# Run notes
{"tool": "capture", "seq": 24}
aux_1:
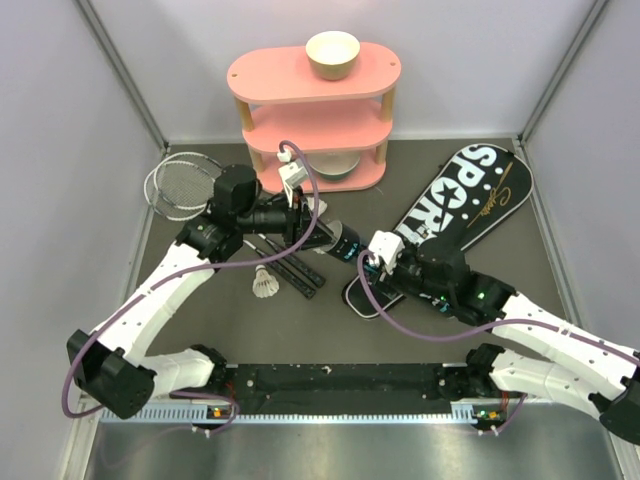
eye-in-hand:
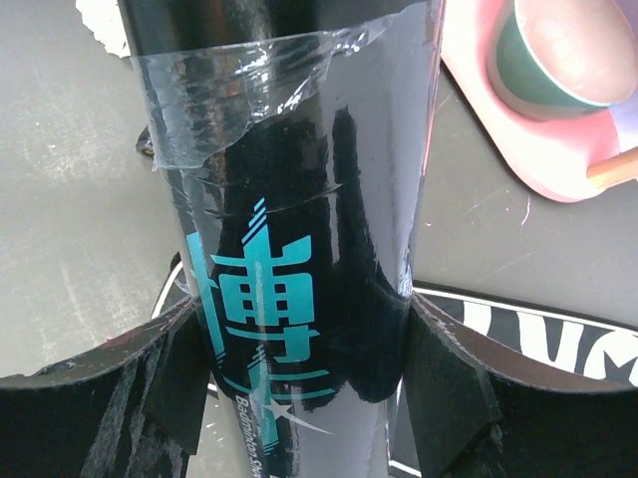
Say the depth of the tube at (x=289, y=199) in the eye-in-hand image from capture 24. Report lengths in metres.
Around 0.082 meters
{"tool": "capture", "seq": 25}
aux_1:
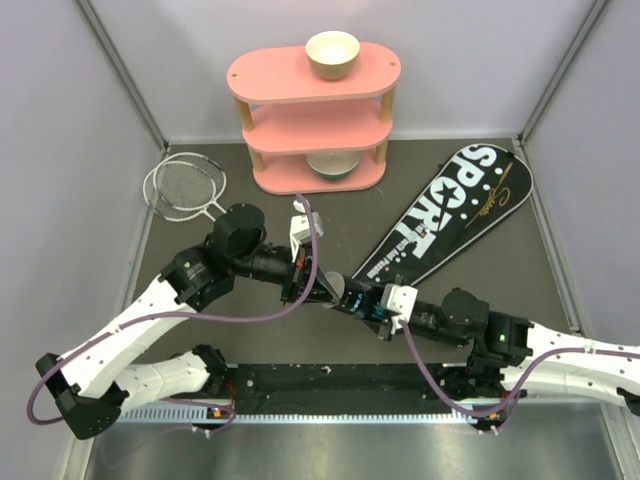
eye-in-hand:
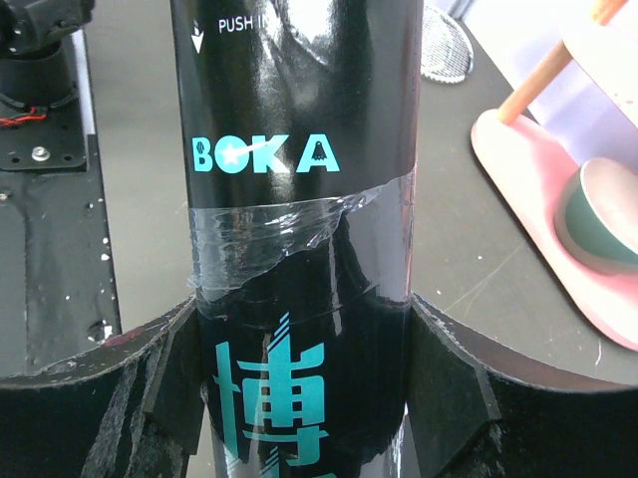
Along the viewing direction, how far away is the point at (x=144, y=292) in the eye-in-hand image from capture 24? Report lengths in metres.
Around 0.292 meters
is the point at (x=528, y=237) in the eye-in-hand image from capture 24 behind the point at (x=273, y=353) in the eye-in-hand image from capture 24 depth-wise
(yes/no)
Yes
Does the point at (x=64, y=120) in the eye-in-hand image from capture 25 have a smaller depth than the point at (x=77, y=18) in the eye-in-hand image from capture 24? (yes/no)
No
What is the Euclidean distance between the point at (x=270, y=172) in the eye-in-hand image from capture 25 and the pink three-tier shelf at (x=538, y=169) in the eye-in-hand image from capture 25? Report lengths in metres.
Around 0.588 meters
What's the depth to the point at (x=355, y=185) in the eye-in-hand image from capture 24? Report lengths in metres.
Around 0.085 meters
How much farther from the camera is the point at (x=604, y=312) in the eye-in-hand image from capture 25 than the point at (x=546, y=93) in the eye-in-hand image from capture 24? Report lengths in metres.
0.114 meters
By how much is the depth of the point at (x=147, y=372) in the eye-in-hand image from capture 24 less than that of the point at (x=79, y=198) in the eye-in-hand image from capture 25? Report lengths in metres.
0.271 meters
